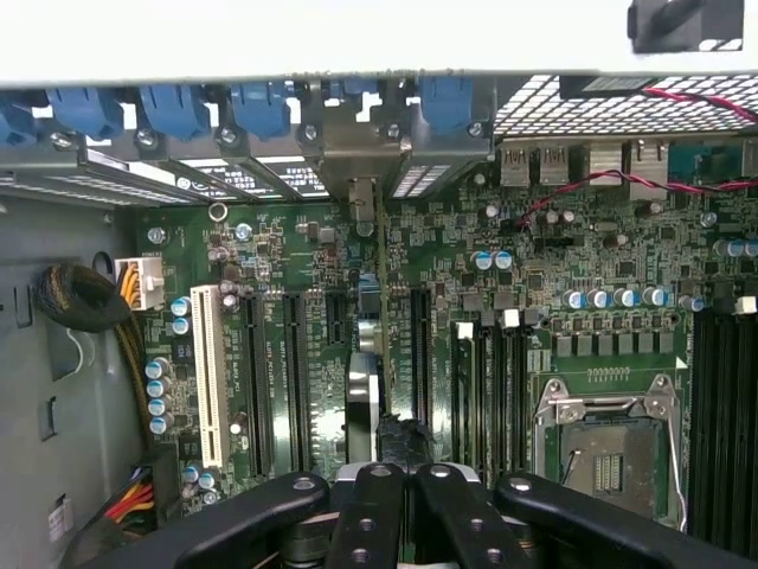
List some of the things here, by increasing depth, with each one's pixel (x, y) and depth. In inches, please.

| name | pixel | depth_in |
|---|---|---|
| blue plastic clip | [179, 112] | 4.0 |
| blue plastic clip | [97, 114] | 4.0 |
| blue plastic clip | [445, 102] | 4.1 |
| blue plastic clip | [261, 109] | 4.1 |
| black cable bundle | [77, 298] | 6.6 |
| white power connector | [149, 280] | 8.1 |
| white PCI slot | [206, 313] | 8.4 |
| blue capacitor | [181, 306] | 8.6 |
| blue capacitor | [180, 326] | 8.7 |
| blue capacitor | [158, 426] | 8.8 |
| black memory slot | [419, 298] | 8.8 |
| black memory slot | [335, 301] | 8.9 |
| black memory slot | [294, 306] | 8.9 |
| green motherboard | [558, 346] | 9.0 |
| black memory slot | [255, 385] | 9.1 |
| black memory slot | [723, 491] | 9.5 |

